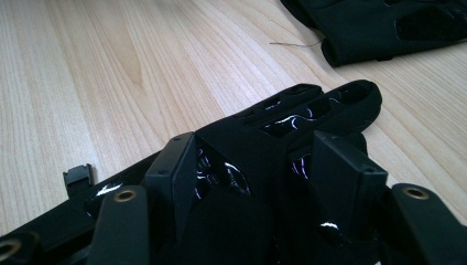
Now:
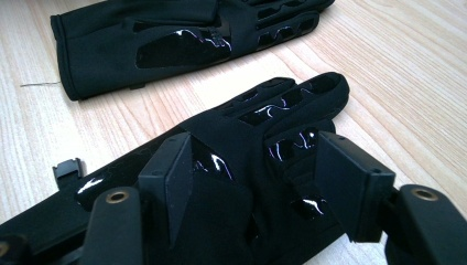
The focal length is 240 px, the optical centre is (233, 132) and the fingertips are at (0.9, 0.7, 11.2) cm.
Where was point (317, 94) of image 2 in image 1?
[347, 104]
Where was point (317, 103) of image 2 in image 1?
[347, 114]
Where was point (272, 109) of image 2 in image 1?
[297, 120]
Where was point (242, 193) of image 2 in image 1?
[262, 211]
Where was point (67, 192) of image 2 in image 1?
[77, 201]
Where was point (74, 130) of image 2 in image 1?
[86, 134]
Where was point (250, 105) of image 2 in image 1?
[273, 114]
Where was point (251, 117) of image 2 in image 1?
[274, 128]
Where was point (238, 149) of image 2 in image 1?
[259, 163]
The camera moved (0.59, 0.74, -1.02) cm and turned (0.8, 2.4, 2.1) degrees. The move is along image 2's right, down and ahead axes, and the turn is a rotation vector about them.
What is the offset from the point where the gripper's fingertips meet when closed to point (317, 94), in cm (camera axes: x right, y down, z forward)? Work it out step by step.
Same point in image 1: (347, 104)
Lens distortion: small
With the camera's turn undone = (347, 104) rotated by (-0.8, -2.4, -2.1) degrees = (334, 104)
Shift in x = 334 - 317 = 17 px
Pixels from centre = 334 - 233 = 101 px
Depth = (focal length * move right - pixels from centre * move ahead) / shift = (240 * 0.59 - 101 * (-1.02)) / 17 = (141.6 - (-103.02)) / 17 = 244.62 / 17 = 14.4 cm
Right of the camera = (x - centre x) * depth / focal length = (317 - 233) * 14.4 / 240 = 5.0 cm
Down from the camera = (y - centre y) * depth / focal length = (94 - 132) * 14.4 / 240 = -2.3 cm
From the fingertips = (right, down, depth) - fingertips = (5.0, -2.3, 14.4) - (0.9, 0.7, 11.2) = (4.1, -3.0, 3.2) cm
Between the fingers? no
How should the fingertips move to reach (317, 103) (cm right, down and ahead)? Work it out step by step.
Same point in image 1: (347, 114)
Lens distortion: small
With the camera's turn undone = (347, 114) rotated by (-0.8, -2.4, -2.1) degrees = (334, 114)
Shift in x = 334 - 317 = 17 px
Pixels from centre = 334 - 233 = 101 px
Depth = (focal length * move right - pixels from centre * move ahead) / shift = (240 * 0.59 - 101 * (-1.02)) / 17 = (141.6 - (-103.02)) / 17 = 244.62 / 17 = 14.4 cm
Right of the camera = (x - centre x) * depth / focal length = (317 - 233) * 14.4 / 240 = 5.0 cm
Down from the camera = (y - centre y) * depth / focal length = (103 - 132) * 14.4 / 240 = -1.7 cm
From the fingertips = (right, down, depth) - fingertips = (5.0, -1.7, 14.4) - (0.9, 0.7, 11.2) = (4.1, -2.4, 3.2) cm
Between the fingers? no
